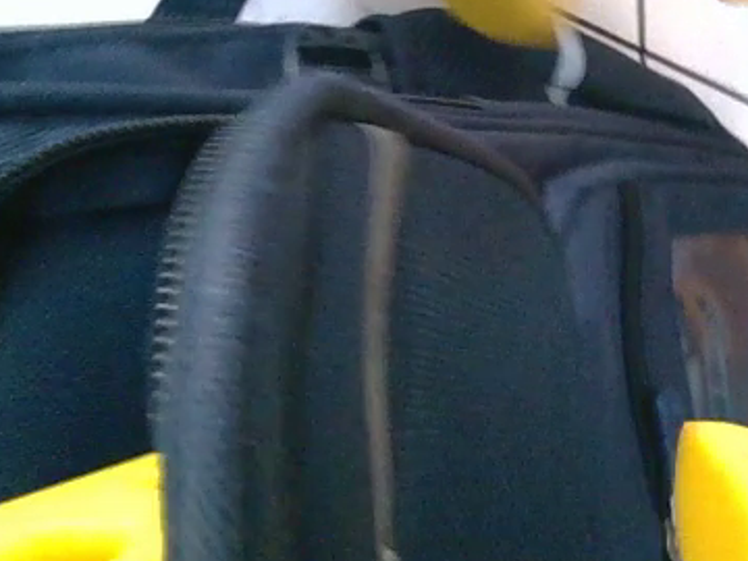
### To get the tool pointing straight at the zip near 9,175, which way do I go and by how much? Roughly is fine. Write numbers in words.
left six centimetres; up two centimetres

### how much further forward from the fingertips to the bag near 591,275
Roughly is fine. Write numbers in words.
twelve centimetres

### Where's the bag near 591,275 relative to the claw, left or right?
right

